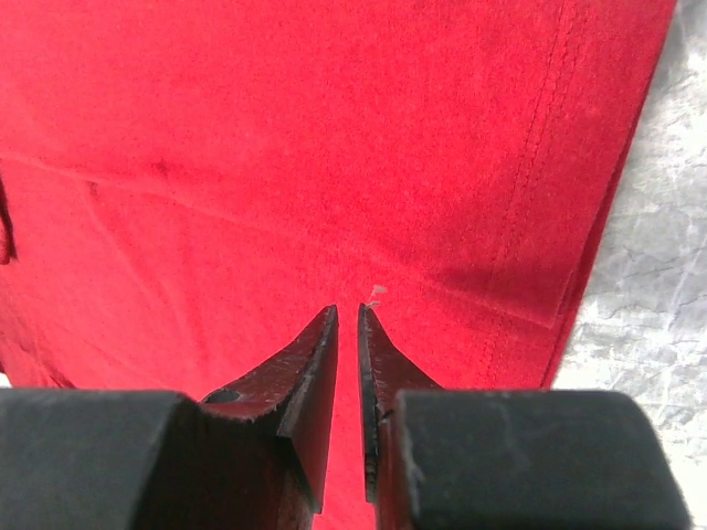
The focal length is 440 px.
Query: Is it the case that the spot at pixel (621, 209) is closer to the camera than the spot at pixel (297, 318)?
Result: Yes
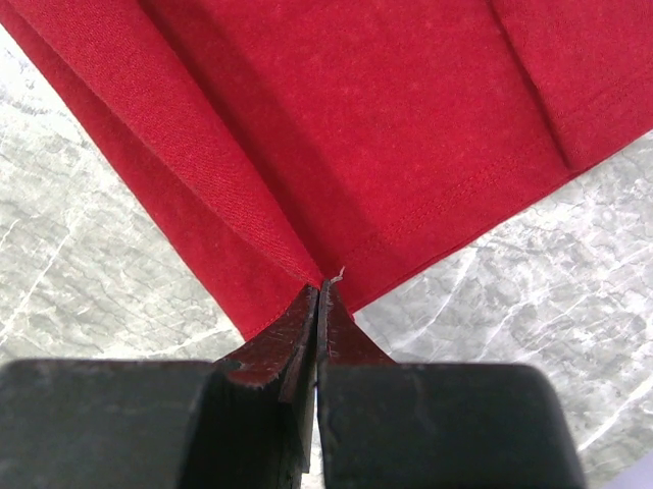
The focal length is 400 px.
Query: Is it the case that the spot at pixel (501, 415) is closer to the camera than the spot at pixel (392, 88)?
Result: Yes
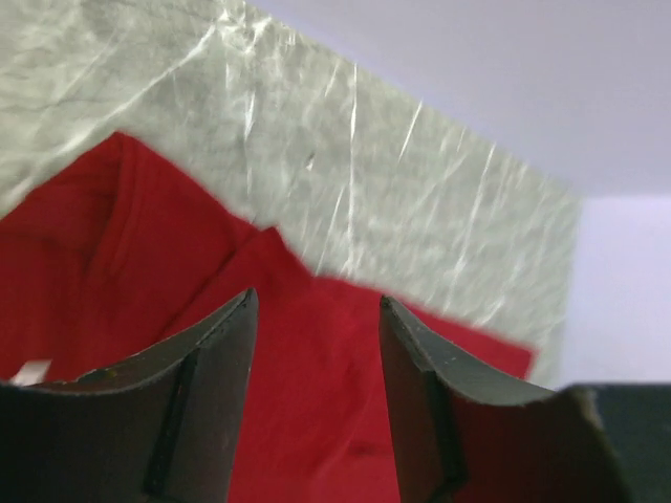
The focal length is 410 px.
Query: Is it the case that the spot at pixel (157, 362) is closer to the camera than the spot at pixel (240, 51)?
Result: Yes
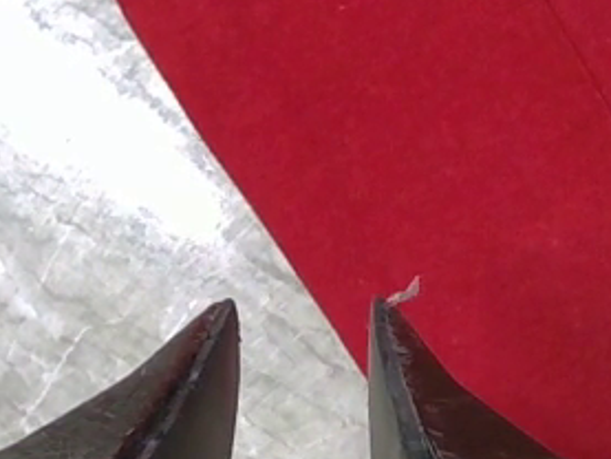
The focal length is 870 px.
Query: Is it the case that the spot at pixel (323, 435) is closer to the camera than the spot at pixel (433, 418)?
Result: No
